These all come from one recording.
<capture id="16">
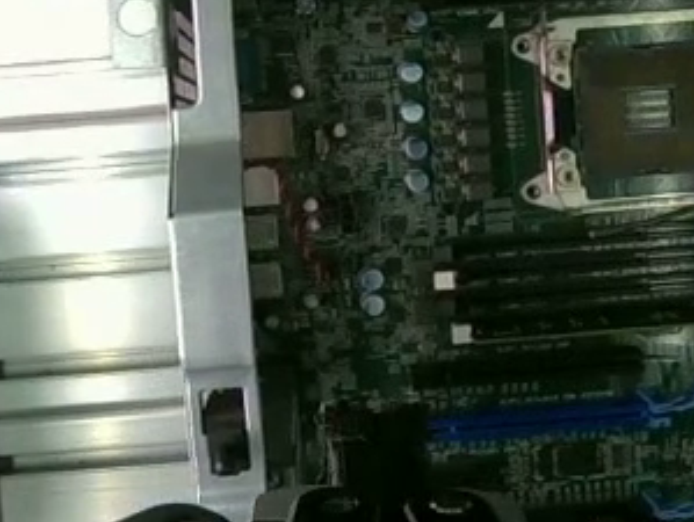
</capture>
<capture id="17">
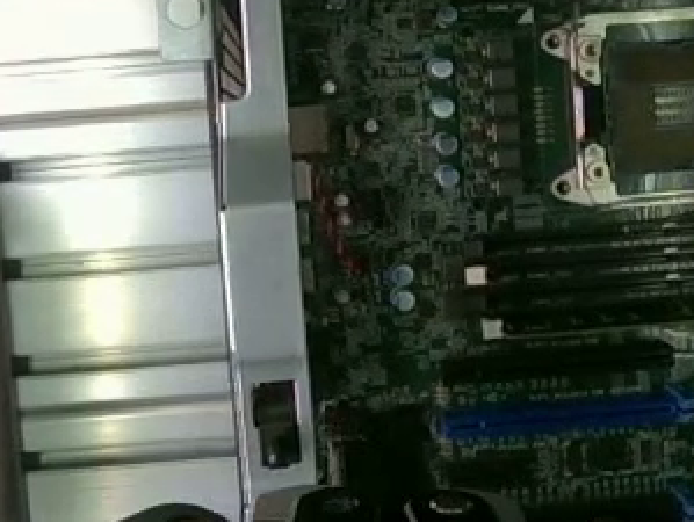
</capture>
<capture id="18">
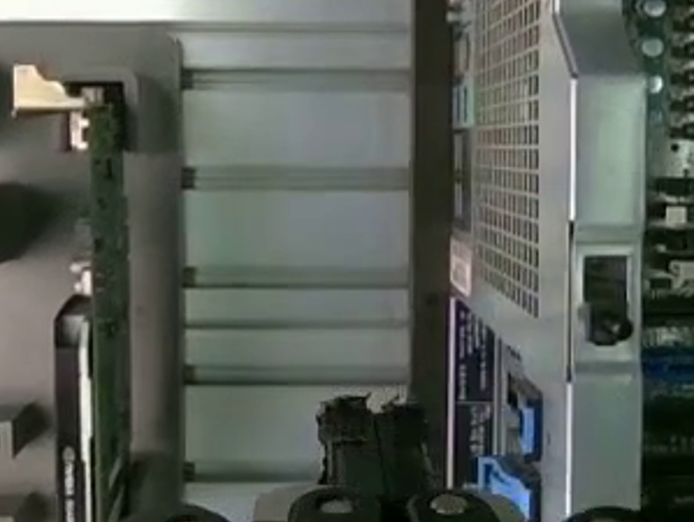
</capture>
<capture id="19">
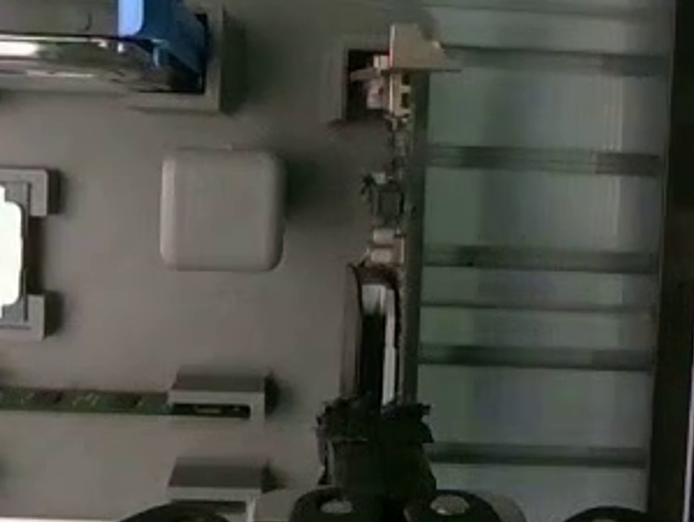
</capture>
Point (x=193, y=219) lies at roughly 215 mm from the camera.
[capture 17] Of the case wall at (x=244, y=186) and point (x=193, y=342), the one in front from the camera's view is the case wall at (x=244, y=186).
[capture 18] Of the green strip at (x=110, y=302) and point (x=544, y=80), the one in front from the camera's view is point (x=544, y=80).
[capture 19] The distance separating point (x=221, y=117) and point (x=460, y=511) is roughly 258 mm.
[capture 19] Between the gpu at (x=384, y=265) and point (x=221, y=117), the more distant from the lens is point (x=221, y=117).
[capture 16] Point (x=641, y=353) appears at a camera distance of 359 mm.
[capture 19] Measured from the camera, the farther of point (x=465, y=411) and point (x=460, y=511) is point (x=465, y=411).
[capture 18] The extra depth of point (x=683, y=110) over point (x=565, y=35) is 143 mm.
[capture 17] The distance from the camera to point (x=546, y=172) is 352 mm.
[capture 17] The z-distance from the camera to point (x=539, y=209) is 354 mm.
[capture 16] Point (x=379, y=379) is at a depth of 361 mm.
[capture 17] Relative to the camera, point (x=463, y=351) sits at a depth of 360 mm.
